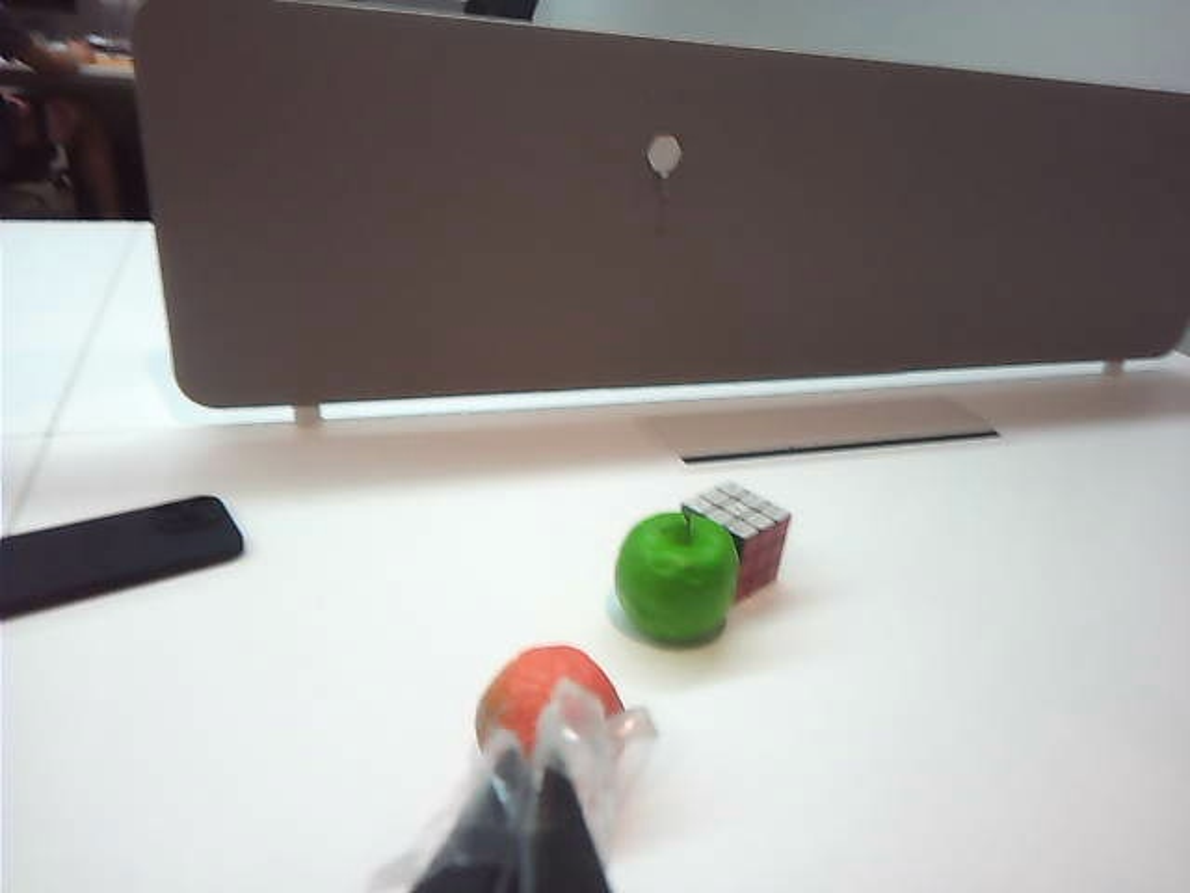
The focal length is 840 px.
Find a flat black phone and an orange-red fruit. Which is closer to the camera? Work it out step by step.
Flat black phone: at (112, 551), depth: about 55.0 cm
Orange-red fruit: at (543, 698), depth: about 39.5 cm
Compare the depths: 39.5 < 55.0
Closer: orange-red fruit
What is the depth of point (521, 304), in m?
0.765
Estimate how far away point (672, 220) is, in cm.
77.5
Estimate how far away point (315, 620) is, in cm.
52.9
